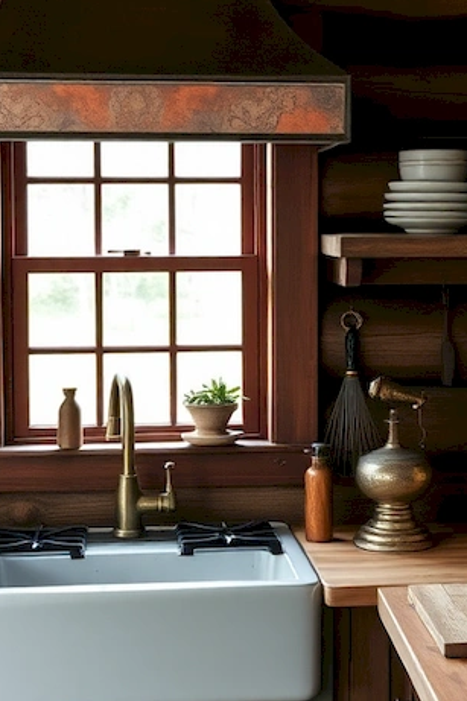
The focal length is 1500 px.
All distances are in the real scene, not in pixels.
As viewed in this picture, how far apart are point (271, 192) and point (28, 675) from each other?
1418 mm

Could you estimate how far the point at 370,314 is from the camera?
4030mm

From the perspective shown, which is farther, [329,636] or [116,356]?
[116,356]

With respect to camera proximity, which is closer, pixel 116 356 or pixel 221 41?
pixel 221 41

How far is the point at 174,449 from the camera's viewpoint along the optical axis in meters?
4.00

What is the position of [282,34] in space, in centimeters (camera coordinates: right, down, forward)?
(11, -72, 347)

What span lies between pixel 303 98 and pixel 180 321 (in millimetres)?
970

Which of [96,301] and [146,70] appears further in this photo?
[96,301]

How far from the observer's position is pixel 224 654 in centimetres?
335

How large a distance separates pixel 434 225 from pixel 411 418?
22.5 inches

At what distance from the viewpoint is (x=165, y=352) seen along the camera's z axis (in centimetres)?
417

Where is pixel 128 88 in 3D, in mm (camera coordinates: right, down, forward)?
(-230, -573, 3328)

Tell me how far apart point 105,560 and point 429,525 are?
2.89 feet

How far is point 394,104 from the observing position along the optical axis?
400 cm

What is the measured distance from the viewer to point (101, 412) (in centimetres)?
416

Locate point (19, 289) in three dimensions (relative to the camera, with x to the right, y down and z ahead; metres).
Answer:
(-0.58, -0.16, 4.07)

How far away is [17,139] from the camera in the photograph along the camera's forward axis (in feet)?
11.0

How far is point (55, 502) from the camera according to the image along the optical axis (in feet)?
13.1

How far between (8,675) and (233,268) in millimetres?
1338

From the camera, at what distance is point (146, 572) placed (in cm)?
382

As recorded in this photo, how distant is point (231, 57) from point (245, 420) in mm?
1152
